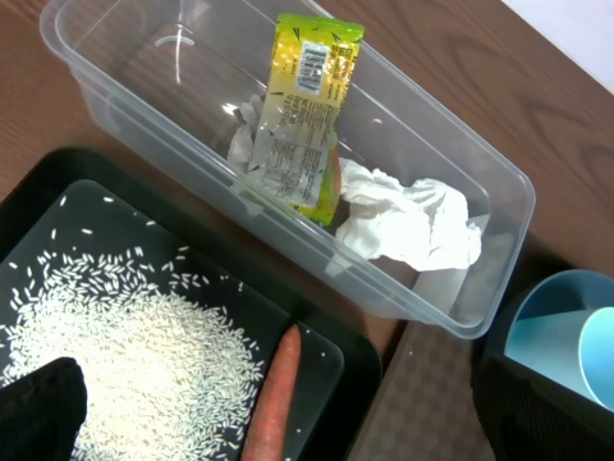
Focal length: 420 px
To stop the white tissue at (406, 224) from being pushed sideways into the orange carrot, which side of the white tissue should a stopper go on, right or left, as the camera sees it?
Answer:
Left
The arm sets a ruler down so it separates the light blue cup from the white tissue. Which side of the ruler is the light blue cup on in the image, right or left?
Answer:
Right
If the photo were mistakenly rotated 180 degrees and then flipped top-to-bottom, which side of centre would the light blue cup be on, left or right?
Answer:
Left
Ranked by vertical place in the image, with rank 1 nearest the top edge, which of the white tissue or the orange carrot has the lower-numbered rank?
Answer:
The white tissue
